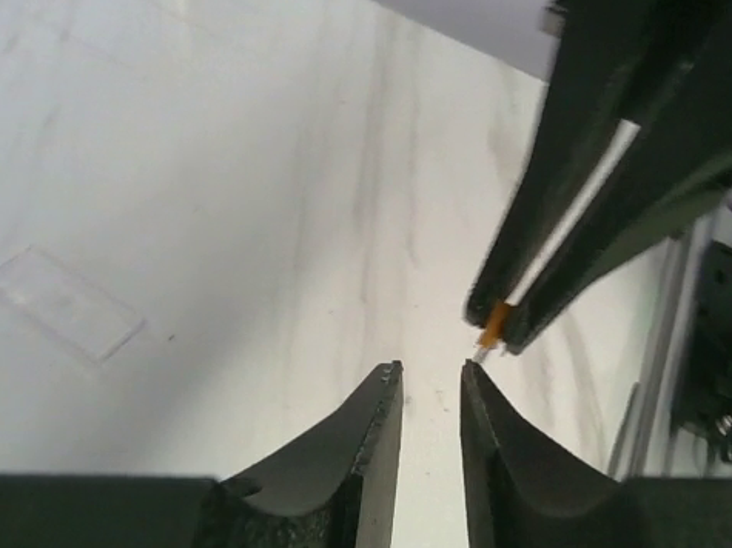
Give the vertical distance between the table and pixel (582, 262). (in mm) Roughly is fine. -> 253 mm
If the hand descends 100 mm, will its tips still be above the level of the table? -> Yep
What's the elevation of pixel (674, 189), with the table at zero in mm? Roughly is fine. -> 276 mm
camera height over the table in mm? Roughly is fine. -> 350 mm
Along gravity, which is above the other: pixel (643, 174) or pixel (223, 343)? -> Pixel (643, 174)
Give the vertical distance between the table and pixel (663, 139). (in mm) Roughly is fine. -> 283 mm
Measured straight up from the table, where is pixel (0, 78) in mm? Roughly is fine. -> 0 mm
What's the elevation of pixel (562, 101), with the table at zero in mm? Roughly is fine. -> 278 mm
